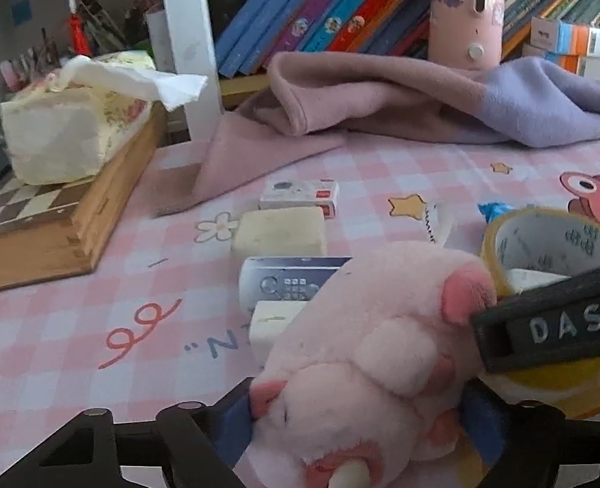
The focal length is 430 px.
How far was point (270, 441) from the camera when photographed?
0.396ft

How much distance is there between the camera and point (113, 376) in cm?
21.7

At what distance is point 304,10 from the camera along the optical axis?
1.535 feet

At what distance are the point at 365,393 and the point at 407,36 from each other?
49.0cm

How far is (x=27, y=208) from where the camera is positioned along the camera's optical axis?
11.42 inches

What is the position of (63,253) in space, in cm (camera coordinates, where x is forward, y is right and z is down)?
(28.2, -17.2, 0.3)

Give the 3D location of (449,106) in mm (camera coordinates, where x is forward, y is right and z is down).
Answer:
(384, 138, -134)

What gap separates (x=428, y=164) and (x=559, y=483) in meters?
0.33

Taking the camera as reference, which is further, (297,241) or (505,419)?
(297,241)

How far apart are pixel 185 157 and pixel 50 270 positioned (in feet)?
0.62

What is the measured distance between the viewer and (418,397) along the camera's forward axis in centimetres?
11.8

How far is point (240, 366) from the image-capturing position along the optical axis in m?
0.21

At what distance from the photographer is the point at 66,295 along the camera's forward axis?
27.8 cm

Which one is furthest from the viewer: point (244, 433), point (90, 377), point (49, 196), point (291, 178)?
point (291, 178)

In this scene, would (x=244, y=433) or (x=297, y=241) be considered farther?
(x=297, y=241)

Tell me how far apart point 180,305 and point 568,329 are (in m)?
0.22

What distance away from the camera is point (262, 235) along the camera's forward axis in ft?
0.84

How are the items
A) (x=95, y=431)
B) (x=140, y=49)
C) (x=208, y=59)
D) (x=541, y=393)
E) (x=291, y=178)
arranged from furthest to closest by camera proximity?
(x=140, y=49) → (x=208, y=59) → (x=291, y=178) → (x=541, y=393) → (x=95, y=431)

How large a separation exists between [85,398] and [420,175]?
29.6cm

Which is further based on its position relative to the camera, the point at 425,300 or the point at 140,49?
the point at 140,49

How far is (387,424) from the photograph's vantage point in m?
0.12

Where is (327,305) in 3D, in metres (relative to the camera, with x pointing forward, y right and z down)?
(0.137, 0.009, 0.020)

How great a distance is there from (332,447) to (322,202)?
0.21 m
